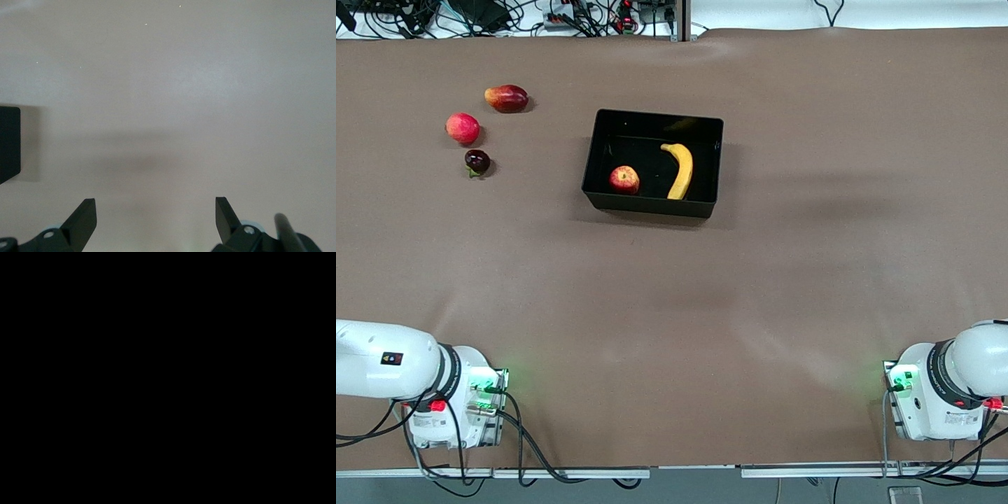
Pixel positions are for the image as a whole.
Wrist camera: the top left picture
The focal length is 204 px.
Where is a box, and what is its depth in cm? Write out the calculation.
Pixel: (9, 142)
Endpoints: (10, 106), (10, 178)
Size in pixels = 178 - 106 = 72 px
True size ≈ 22.4 cm
Depth = focal length · true size / size in pixels = 204 · 22.4 / 72 = 63.5 cm
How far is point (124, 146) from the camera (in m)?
0.652
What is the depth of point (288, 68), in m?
0.604
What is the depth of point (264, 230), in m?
0.666
